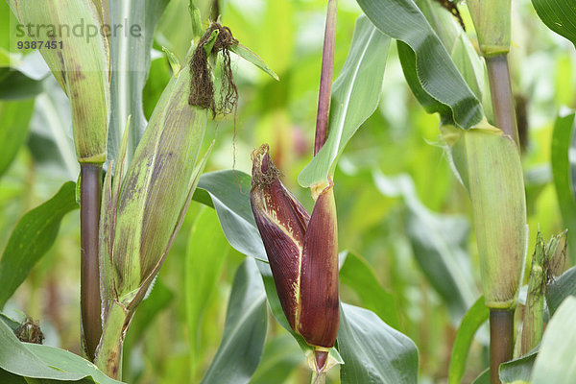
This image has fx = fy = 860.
would the young ear of corn at (147,210) be more than 100 mm across
No

In this image, is the corn cob at (299,254) narrower than 90 mm?
Yes

Camera-to-corn cob at (299,254) range?
~634 mm

